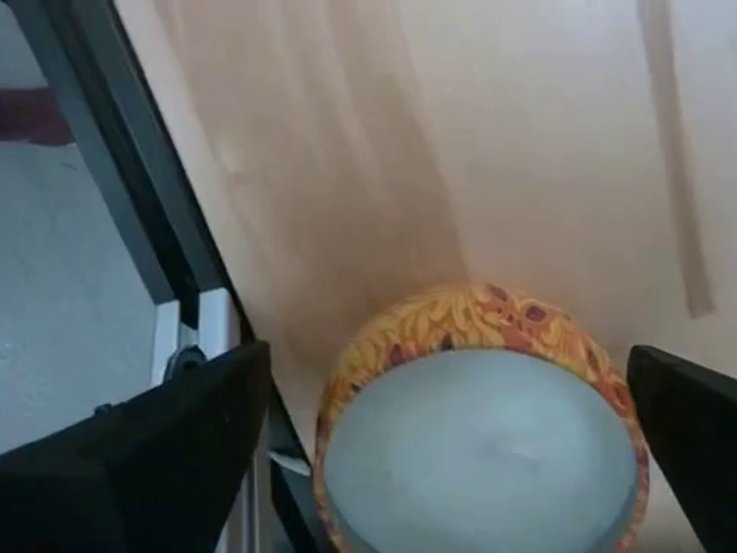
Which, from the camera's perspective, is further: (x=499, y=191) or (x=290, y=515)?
(x=290, y=515)

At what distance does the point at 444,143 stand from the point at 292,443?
0.269 feet

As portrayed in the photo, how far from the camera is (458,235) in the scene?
0.10 metres

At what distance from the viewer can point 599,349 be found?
9.2 centimetres

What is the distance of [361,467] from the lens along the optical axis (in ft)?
0.32

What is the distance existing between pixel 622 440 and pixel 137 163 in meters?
0.11

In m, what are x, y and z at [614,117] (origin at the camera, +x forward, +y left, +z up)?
(0.093, -0.048, 0.031)

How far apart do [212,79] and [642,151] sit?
0.09m

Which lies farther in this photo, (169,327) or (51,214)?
(51,214)

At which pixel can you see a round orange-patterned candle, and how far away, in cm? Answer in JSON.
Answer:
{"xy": [479, 423], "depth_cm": 9.2}

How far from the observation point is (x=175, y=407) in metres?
0.07

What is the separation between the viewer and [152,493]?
6.8 cm

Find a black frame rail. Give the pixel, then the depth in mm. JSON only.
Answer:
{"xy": [165, 292], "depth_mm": 119}

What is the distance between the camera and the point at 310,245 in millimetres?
111

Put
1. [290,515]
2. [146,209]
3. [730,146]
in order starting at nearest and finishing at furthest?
1. [730,146]
2. [146,209]
3. [290,515]

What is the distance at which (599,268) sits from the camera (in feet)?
0.34

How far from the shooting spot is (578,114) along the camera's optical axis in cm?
9.4

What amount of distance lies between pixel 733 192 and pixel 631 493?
0.06m

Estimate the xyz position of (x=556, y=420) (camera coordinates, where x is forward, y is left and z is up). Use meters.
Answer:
(0.089, -0.035, -0.027)
